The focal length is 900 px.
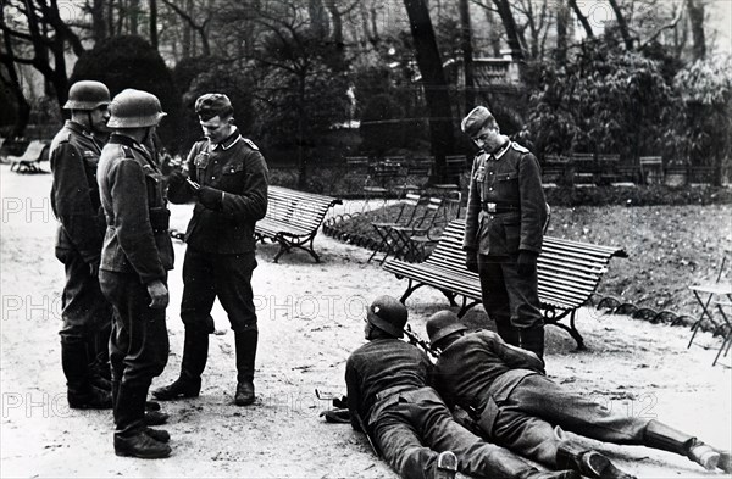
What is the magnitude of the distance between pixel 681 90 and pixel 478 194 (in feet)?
12.7

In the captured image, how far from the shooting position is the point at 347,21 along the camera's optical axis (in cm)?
576

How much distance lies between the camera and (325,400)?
534cm

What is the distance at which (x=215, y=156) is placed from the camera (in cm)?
524

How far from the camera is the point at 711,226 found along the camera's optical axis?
9828 mm

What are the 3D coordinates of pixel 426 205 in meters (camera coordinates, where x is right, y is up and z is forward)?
(0.42, 0.24, 6.23)

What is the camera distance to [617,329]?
6992 millimetres

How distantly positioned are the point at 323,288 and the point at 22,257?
349 cm

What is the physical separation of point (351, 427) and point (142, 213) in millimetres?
1611

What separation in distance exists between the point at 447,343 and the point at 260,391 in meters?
1.35

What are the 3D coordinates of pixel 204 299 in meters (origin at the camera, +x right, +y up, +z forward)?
(-0.97, -0.36, 5.37)

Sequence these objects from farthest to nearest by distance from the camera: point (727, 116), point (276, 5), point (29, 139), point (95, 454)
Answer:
point (727, 116) > point (29, 139) > point (276, 5) > point (95, 454)

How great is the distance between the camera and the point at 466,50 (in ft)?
19.6

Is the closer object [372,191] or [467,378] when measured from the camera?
[467,378]

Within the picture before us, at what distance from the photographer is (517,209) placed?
567 cm

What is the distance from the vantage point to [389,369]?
462 centimetres

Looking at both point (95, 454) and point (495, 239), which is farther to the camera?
point (495, 239)

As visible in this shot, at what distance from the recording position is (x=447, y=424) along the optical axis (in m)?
4.33

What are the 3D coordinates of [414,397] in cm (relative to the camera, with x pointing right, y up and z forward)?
(24, -79, 446)

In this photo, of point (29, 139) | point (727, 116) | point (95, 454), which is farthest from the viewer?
point (727, 116)

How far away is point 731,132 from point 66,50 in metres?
6.34

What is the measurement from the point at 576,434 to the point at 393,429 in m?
0.92
